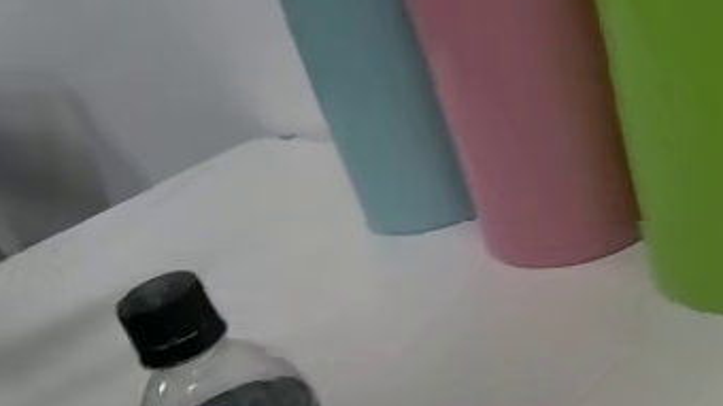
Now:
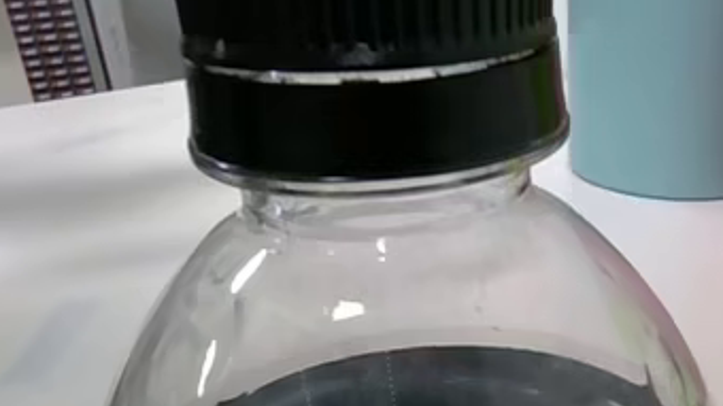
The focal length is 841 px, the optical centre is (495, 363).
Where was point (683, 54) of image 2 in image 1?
[408, 138]
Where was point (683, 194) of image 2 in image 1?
[444, 224]
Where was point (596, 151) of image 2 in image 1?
[379, 212]
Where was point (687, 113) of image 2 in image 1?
[426, 173]
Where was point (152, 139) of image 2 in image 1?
[65, 287]
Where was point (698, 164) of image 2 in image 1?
[446, 203]
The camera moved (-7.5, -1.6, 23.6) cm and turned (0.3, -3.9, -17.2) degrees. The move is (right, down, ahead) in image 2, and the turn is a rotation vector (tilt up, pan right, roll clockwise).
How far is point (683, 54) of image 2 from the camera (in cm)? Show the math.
Match in image 1: (408, 138)
Lens distortion: small
With the camera's turn undone = (408, 138) rotated by (-0.3, 3.9, 17.2) degrees = (534, 136)
Disparity in x = 534 - 683 = -149 px
Pixels from centre = 534 - 495 = 39 px
Depth = (focal length · move right - pixels from centre · move ahead) / disparity = (841 · (-7.5) - 39 · 23.6) / (-149) = (-6307.5 - 920.4) / (-149) = -7227.9 / (-149) = 48.5 cm
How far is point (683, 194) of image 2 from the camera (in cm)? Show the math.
Match in image 1: (444, 224)
Lens distortion: small
With the camera's turn undone = (444, 224) rotated by (-0.3, 3.9, 17.2) degrees = (543, 228)
Disparity in x = 543 - 683 = -140 px
Pixels from centre = 543 - 495 = 48 px
Depth = (focal length · move right - pixels from centre · move ahead) / disparity = (841 · (-7.5) - 48 · 23.6) / (-140) = (-6307.5 - 1132.8) / (-140) = -7440.3 / (-140) = 53.1 cm
